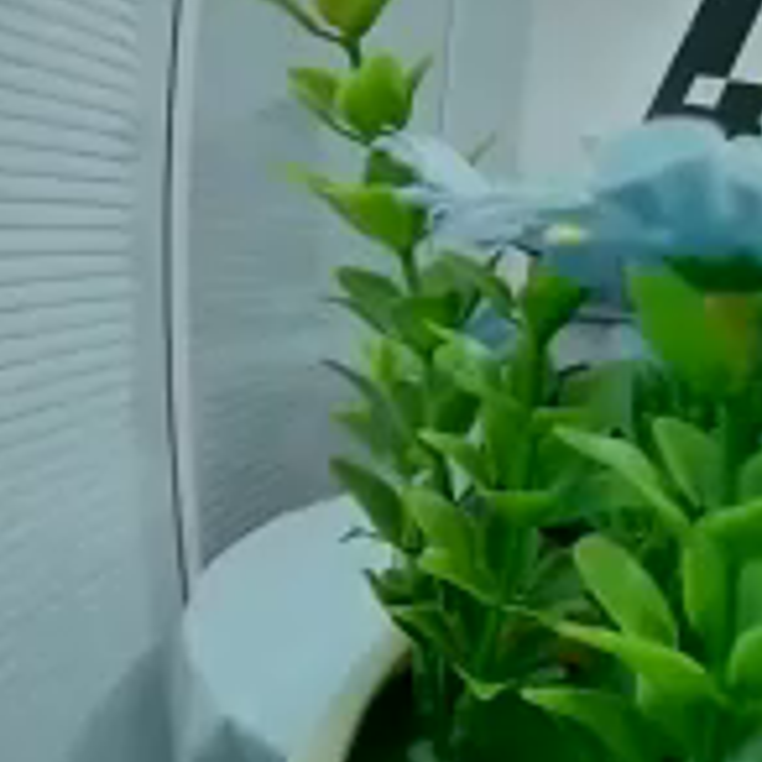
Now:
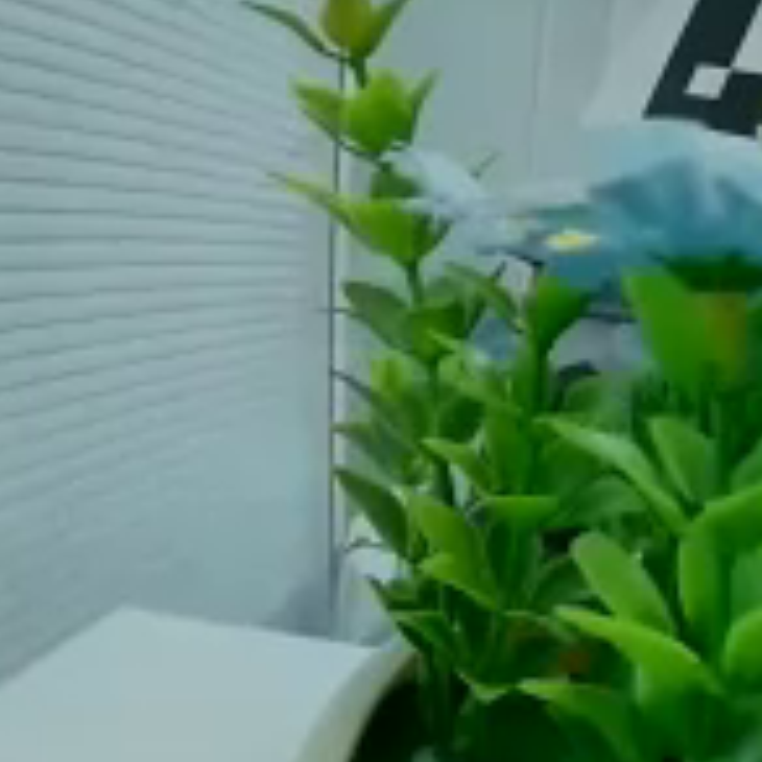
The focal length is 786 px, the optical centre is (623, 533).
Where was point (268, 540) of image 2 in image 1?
[94, 607]
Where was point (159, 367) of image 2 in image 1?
out of view
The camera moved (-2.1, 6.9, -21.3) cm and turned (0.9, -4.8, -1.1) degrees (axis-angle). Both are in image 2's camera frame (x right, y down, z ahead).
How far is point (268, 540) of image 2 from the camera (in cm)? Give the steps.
Same point in image 1: (94, 607)
Lens distortion: too large to triangulate
Depth by eye ≈ 96.6 cm
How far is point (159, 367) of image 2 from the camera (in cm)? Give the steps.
Same point in image 1: out of view, so can't triangulate
Depth by eye ≈ 70.3 cm
